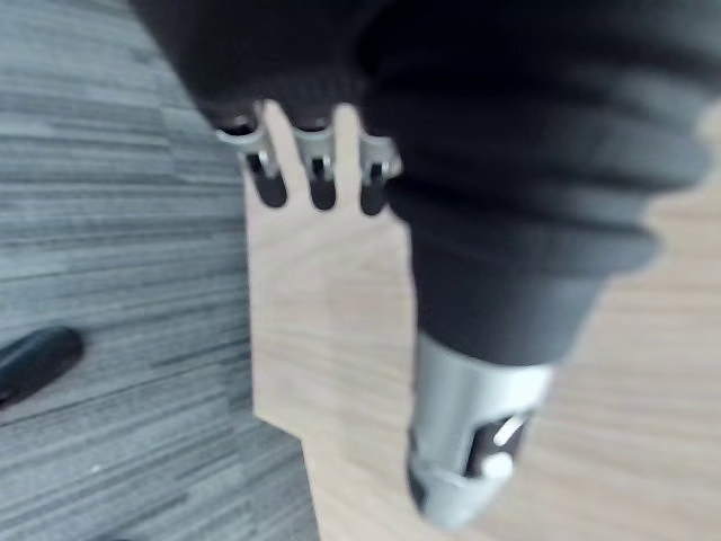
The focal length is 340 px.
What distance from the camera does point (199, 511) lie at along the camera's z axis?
0.544 meters

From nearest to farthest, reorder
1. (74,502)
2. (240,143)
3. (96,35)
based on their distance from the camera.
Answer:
(240,143) < (74,502) < (96,35)

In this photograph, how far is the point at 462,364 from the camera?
2.03 inches

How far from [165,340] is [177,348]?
2.3cm

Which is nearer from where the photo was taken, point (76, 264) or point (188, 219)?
point (76, 264)

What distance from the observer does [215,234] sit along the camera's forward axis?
603 mm

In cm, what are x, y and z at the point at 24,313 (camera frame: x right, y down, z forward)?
(-44.8, 4.8, 44.2)

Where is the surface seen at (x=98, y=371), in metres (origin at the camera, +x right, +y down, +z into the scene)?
(-0.383, 0.133, 0.484)

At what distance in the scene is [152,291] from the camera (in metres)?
0.535

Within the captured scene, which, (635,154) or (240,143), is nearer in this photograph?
(635,154)

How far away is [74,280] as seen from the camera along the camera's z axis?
478 mm

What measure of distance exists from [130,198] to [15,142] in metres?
0.143

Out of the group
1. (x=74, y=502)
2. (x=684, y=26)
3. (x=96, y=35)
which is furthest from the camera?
(x=96, y=35)

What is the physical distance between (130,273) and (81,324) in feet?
0.302

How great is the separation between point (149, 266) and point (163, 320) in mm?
88

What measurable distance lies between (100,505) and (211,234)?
0.423m

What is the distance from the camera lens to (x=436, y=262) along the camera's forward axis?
0.167 ft

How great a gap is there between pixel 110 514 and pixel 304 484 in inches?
12.24

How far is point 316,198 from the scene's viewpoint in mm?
191

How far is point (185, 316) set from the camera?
560mm

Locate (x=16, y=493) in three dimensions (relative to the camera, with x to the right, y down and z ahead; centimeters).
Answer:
(-44.0, 27.0, 41.4)

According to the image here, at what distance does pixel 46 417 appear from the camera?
1.453 ft

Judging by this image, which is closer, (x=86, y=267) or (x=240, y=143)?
(x=240, y=143)
